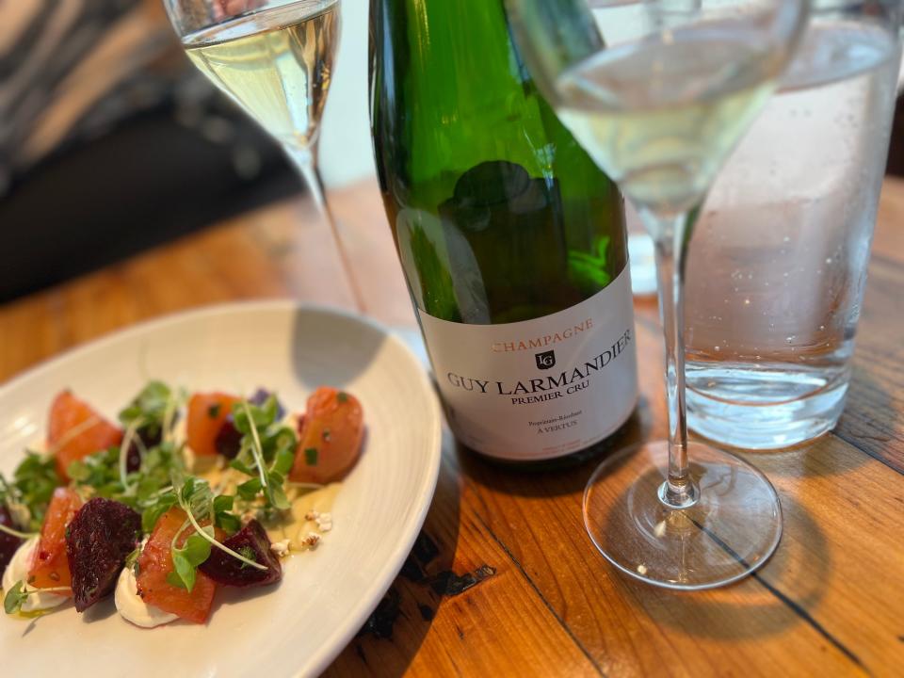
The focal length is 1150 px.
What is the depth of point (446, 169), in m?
0.498
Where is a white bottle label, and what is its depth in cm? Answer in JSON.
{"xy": [540, 377], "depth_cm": 46.0}
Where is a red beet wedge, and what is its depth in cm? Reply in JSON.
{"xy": [99, 548], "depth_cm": 47.0}
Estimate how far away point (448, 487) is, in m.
0.511
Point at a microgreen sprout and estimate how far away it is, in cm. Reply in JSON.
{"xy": [255, 444], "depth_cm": 52.2}
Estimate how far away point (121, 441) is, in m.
0.588
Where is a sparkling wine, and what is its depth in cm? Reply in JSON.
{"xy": [668, 108], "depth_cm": 34.3}
